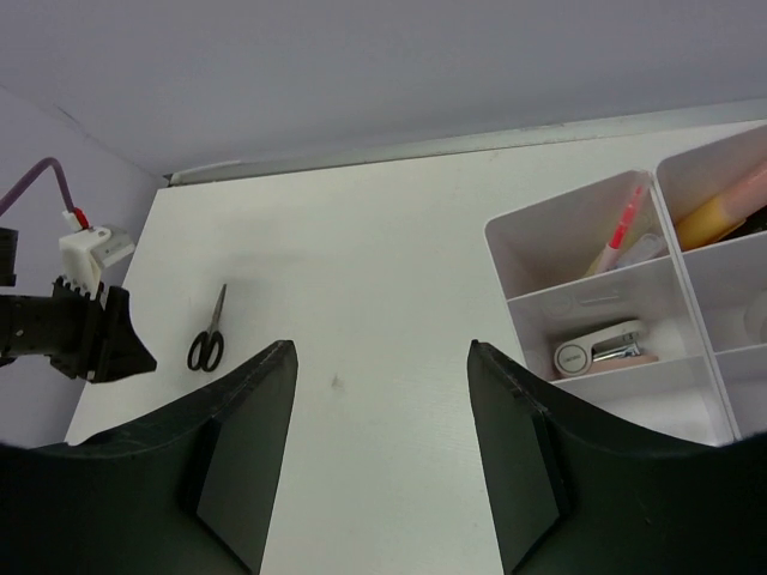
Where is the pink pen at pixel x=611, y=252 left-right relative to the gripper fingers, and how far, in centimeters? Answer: Right by 14.2 cm
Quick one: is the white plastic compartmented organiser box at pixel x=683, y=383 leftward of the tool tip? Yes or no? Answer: No
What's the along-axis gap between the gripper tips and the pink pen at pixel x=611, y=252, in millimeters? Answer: 124 mm
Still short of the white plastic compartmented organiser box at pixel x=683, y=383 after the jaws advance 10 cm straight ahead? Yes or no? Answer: No
